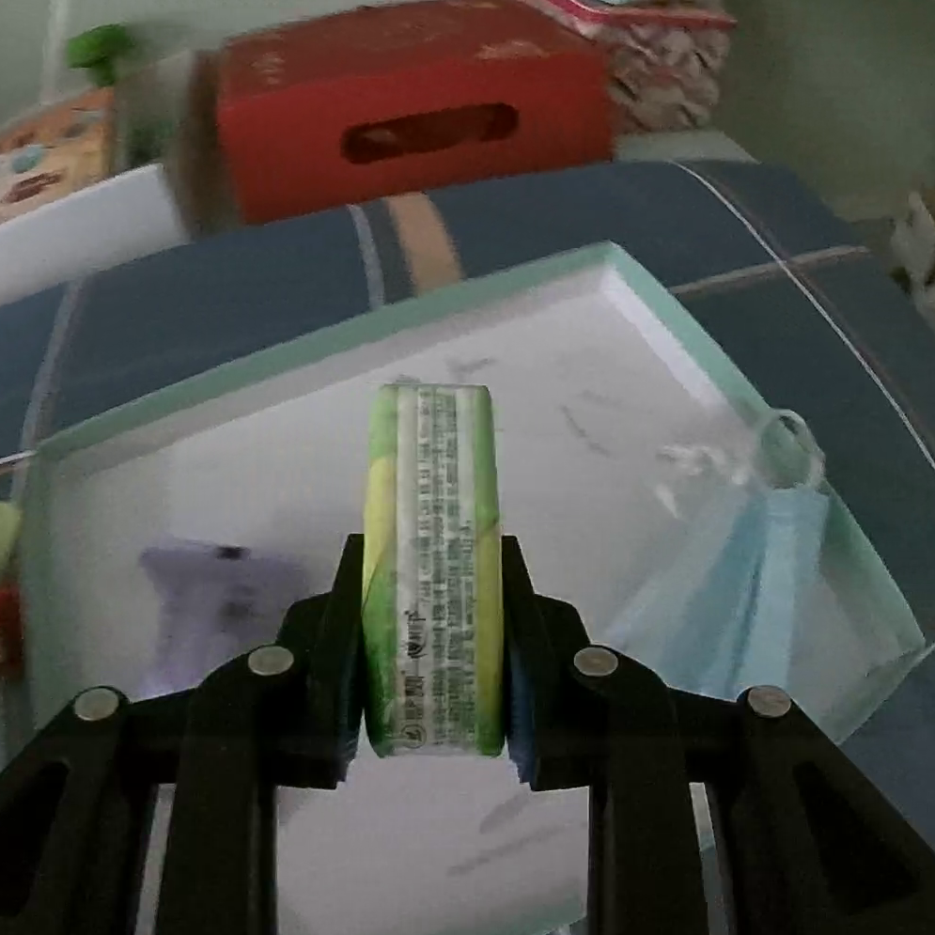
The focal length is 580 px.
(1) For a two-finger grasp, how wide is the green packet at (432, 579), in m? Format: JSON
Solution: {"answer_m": 0.022}
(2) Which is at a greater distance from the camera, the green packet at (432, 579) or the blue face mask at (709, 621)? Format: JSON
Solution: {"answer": "blue face mask"}
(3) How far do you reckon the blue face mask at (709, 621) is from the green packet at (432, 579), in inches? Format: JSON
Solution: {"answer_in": 4.9}
